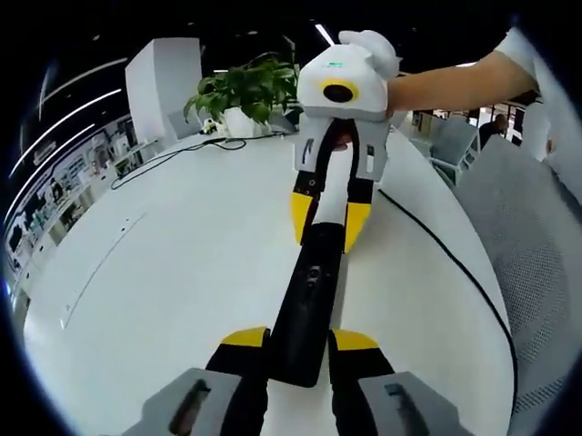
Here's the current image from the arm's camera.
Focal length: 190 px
Which one is closer to the lens, pixel (x=327, y=163) or the remote located at (x=307, y=308), in this image?
Answer:
remote located at (x=307, y=308)
Can you tell how far pixel (x=194, y=279) is from the camera (cm)? Leave out the unit.
Answer:
17.8
Answer this for the image: pixel (x=333, y=312) closer to the camera than pixel (x=160, y=107)?
Answer:
yep
As seen in the photo, which lies farther from the camera: pixel (x=446, y=236) or pixel (x=151, y=292)?
Answer:
pixel (x=446, y=236)
Please tell me the depth of pixel (x=318, y=124) as seen from the camera. Report lengths in cm. Leave out the unit.
Answer:
17.1
Please compute the straight-line distance between pixel (x=318, y=124) and the remote located at (x=307, y=308). Report lengths in cm. Leave out the unit.
Answer:
16.7
